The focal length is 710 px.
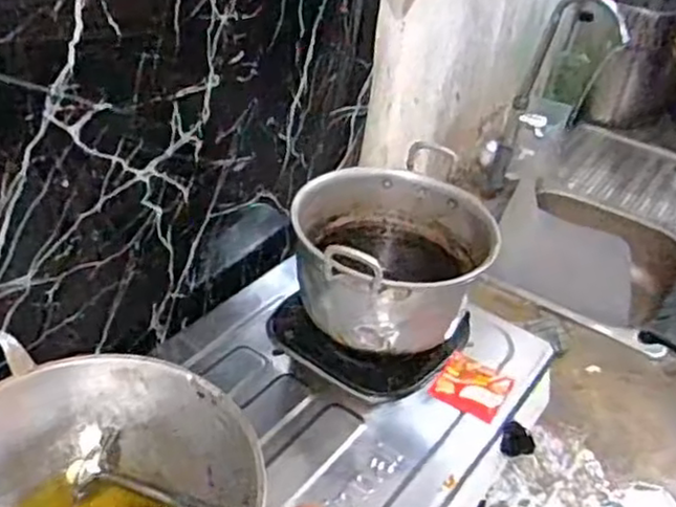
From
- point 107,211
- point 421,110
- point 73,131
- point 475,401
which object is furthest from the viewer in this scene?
point 421,110

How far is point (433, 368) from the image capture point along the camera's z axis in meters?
0.828

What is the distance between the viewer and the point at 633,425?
3.106 feet

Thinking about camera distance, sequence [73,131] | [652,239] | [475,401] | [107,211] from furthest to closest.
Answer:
[652,239] > [475,401] > [107,211] > [73,131]

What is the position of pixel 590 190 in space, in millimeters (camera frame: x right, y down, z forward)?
(507, -128, 1444)

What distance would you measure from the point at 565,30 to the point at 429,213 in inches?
34.40

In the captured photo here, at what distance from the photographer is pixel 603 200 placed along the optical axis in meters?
1.407

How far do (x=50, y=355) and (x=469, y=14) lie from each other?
73.6 cm

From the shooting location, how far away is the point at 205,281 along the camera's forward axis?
0.893 m

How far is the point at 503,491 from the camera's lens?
2.794ft

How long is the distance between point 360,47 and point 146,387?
21.42 inches

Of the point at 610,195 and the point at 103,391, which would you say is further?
the point at 610,195

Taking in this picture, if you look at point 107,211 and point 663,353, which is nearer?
point 107,211

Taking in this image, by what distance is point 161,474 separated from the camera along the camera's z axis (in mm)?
654

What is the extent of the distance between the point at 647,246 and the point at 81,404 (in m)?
1.043

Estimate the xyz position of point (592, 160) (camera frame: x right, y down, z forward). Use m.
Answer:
(0.539, -0.197, 1.523)

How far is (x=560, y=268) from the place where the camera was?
3.780ft

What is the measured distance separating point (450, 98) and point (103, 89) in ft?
1.987

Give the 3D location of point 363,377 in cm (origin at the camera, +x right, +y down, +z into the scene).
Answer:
(2.9, 14.3, 81.4)

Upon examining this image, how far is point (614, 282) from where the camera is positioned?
1.107m

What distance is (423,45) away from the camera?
3.414 ft

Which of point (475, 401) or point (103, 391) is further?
point (475, 401)

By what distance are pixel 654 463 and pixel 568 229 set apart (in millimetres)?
387
